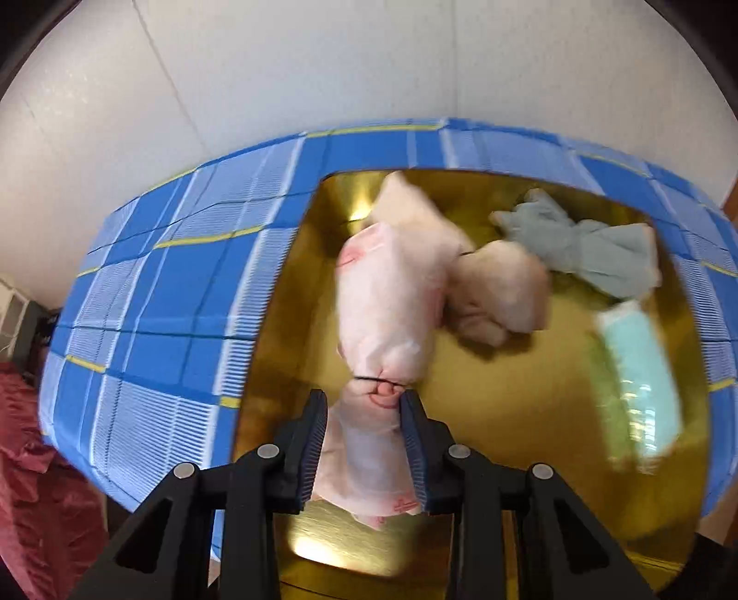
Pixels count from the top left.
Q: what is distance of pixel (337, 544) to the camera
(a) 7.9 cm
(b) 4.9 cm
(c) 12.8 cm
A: (c) 12.8 cm
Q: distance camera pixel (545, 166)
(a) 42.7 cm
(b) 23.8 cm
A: (b) 23.8 cm
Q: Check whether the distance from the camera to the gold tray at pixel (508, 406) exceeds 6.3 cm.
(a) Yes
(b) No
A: (a) Yes
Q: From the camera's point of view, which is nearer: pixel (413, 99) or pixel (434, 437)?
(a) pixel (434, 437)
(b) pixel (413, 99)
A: (a) pixel (434, 437)
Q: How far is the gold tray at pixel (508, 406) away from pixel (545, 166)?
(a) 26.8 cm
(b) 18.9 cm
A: (a) 26.8 cm
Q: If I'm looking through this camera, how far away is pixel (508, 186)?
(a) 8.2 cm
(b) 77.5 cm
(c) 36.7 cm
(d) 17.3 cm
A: (d) 17.3 cm
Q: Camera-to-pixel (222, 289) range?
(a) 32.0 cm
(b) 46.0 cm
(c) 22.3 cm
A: (c) 22.3 cm
